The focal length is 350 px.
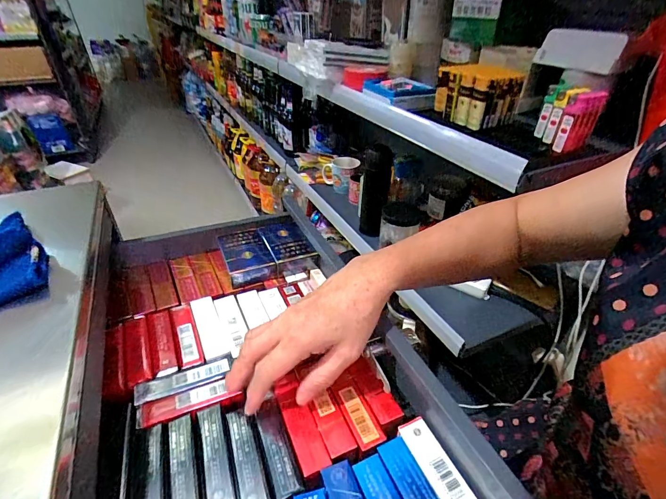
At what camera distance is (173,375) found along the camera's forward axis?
1.062 ft

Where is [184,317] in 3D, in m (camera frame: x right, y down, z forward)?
(-0.160, 0.074, 0.381)

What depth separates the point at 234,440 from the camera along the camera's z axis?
0.278m

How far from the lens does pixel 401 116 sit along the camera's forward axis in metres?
0.611

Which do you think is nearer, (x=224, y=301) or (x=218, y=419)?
(x=218, y=419)

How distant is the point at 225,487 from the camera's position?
0.825ft

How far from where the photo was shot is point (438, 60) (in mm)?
780

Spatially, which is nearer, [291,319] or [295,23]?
[291,319]

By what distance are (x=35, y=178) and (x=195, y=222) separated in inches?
30.43

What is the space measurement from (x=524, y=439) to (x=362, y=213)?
636mm

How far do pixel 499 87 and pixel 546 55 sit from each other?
0.512ft

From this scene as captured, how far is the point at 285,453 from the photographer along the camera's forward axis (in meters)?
0.271

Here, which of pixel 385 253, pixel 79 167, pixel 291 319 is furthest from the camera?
pixel 79 167

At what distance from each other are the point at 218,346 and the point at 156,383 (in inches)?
2.39

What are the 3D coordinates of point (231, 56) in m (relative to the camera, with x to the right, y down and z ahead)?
(-0.524, -0.993, 1.818)

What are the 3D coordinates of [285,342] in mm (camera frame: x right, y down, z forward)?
(-35, 69, 264)

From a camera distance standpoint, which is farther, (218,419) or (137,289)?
(137,289)

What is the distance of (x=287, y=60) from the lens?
1.018m

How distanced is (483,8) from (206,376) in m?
0.732

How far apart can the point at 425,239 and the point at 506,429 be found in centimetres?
24.9

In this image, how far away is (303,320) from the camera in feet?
0.881

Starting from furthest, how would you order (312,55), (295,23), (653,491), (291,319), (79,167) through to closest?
(79,167) > (295,23) > (312,55) > (291,319) > (653,491)

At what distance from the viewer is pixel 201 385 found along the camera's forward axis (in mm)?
315
